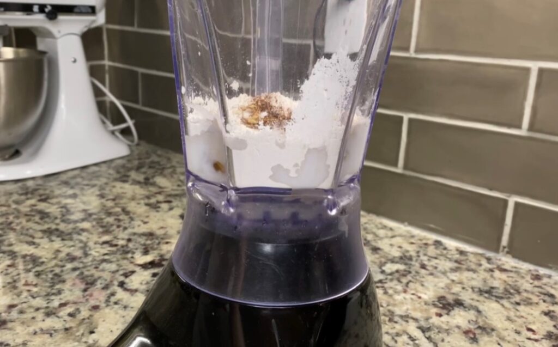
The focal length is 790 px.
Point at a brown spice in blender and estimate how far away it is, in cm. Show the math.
Location: (265, 113)
Endpoints: (238, 109), (292, 114)
Apparent span = sqrt((292 - 238)^2 + (114 - 109)^2) = 54 px
Physical span: about 3.3 cm
Distance = focal length * physical span / apparent span = 790 * 3.3 / 54 = 48.3 cm
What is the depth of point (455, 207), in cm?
66.1
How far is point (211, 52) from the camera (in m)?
0.51
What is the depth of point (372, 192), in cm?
71.3
